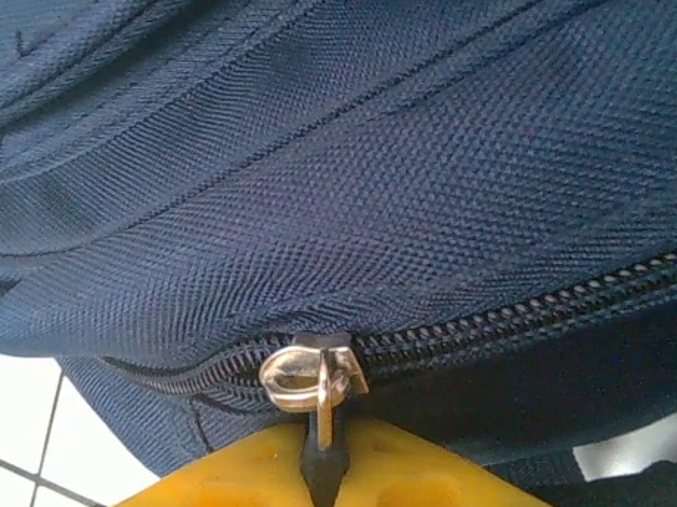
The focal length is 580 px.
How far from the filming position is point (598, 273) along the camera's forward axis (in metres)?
0.072

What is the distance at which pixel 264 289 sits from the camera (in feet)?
0.243

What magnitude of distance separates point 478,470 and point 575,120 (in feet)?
0.143

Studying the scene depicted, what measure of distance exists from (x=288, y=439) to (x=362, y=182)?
0.125ft

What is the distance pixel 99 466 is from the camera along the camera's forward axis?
0.773 feet

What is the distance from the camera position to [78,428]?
0.800 feet

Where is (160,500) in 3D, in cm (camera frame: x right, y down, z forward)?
(-2.1, 2.8, 6.6)

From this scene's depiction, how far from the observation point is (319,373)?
0.246 feet

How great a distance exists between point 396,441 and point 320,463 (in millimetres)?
13

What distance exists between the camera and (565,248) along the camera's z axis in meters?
0.070

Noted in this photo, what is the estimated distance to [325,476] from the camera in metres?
0.072

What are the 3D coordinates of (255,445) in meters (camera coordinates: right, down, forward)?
(-0.011, 0.027, 0.081)

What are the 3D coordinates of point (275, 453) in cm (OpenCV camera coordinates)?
(-0.9, 2.7, 7.8)

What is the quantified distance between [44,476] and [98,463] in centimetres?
3.2

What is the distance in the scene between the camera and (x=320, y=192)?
7.2 centimetres

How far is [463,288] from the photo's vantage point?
0.072 metres
